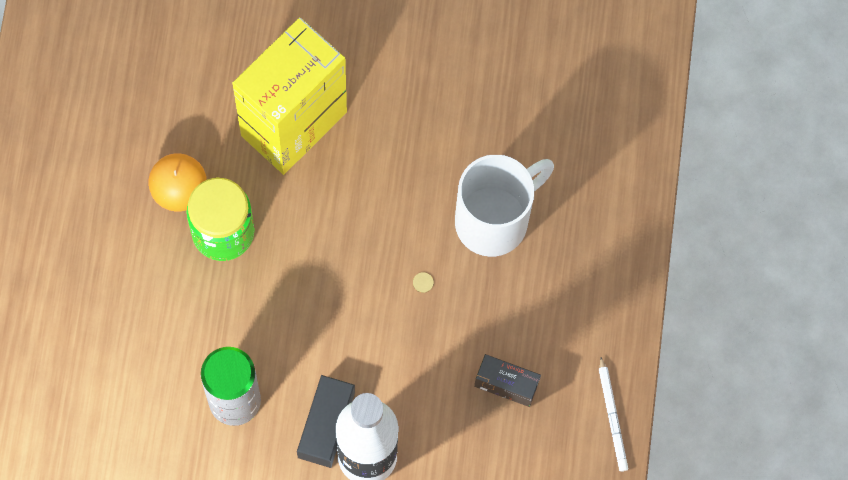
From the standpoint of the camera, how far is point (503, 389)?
2545mm

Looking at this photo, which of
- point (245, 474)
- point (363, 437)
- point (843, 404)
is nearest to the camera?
point (363, 437)

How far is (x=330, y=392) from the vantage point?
8.321ft

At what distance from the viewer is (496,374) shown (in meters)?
2.545

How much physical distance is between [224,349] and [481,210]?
0.339m

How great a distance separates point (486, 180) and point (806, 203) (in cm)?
83.1

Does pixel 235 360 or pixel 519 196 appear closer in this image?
pixel 235 360

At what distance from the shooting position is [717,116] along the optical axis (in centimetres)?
334.3

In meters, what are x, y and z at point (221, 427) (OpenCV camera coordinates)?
(-0.206, 0.191, 2.566)

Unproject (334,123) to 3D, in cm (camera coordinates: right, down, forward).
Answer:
(-9.4, -12.2, 265.0)

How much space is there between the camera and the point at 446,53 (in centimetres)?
267.9

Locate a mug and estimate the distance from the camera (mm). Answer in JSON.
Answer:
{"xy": [497, 203], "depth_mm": 2631}

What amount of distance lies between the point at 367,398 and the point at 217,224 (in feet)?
0.945

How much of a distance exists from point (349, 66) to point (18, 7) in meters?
0.358

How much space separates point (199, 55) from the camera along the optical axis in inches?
105.24

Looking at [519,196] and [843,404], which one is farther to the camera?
[843,404]

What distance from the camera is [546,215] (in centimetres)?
263.3

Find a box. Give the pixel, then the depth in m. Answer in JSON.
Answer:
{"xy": [291, 95], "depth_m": 2.482}

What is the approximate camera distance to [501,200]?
2.632m
